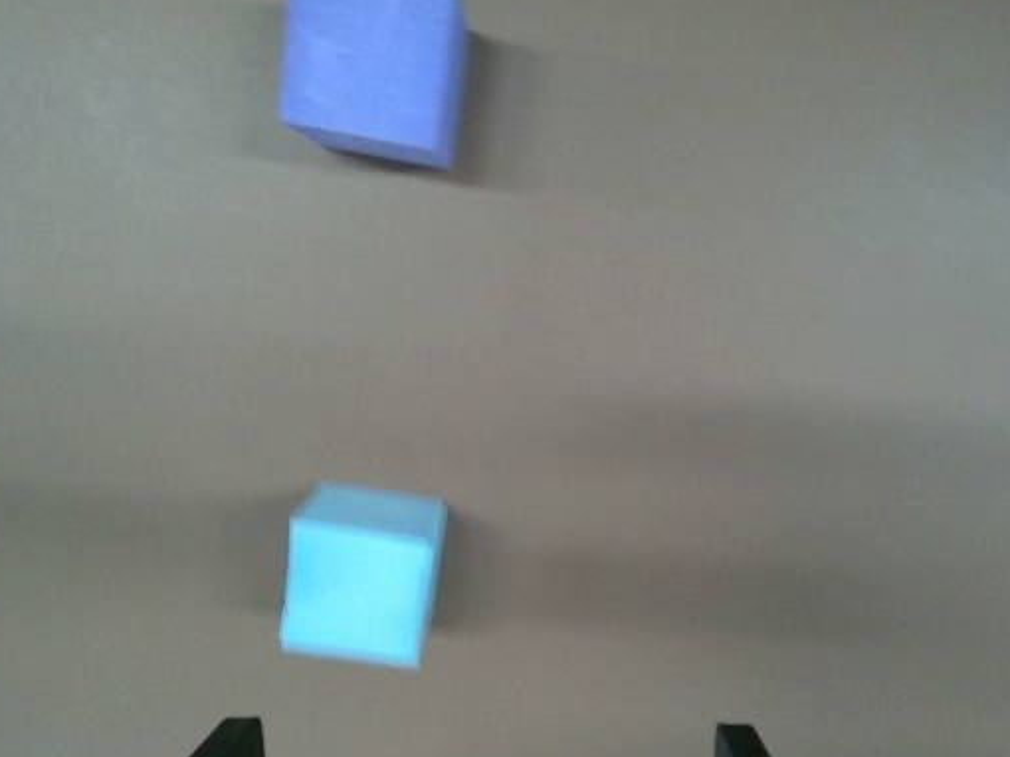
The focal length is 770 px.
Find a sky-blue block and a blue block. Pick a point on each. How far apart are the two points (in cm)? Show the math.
Sky-blue block: at (365, 551), depth ~ 33.2 cm
Blue block: at (377, 50), depth ~ 27.9 cm
Gap in the image plane ~ 19.0 cm
Depth gap = 33.2 - 27.9 = 5.3 cm
Distance = sqrt(gap in the image plane**2 + depth gap**2) = sqrt(19.0**2 + 5.3**2) = 19.7 cm
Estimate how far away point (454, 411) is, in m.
0.38
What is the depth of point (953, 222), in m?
0.37
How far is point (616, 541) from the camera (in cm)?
39.9
